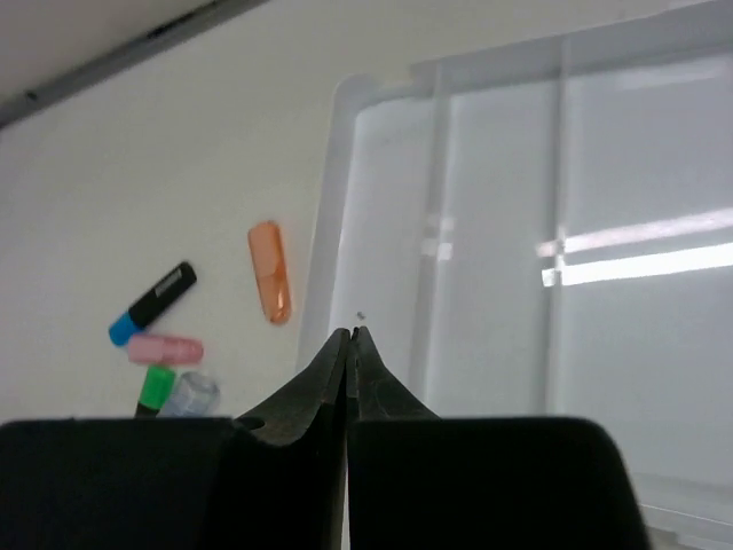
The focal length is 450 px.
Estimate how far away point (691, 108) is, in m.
0.261
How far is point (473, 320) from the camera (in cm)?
29.2
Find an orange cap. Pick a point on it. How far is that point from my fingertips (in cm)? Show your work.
Where the fingertips would meet: pixel (352, 337), depth: about 14.9 cm
Orange cap: pixel (266, 243), depth: about 36.8 cm
Forward = object depth - fingertip depth = 36.8 - 14.9 = 21.9 cm
Right of the fingertips: about -7.8 cm
Down from the fingertips: about -4.8 cm
Total distance = sqrt(forward^2 + right^2 + down^2) = sqrt(21.9^2 + (-7.8)^2 + (-4.8)^2) = 23.7 cm
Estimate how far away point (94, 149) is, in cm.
53.5
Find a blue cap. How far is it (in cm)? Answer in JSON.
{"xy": [123, 327], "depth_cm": 42.0}
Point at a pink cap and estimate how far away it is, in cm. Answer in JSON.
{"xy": [146, 348], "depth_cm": 40.5}
